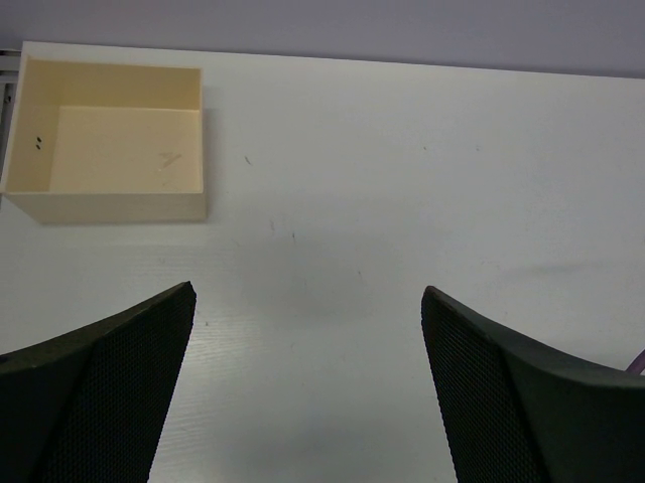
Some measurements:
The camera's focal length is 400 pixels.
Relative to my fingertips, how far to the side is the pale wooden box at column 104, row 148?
Left 240 mm.

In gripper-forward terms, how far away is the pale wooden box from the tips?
Roughly 276 mm.

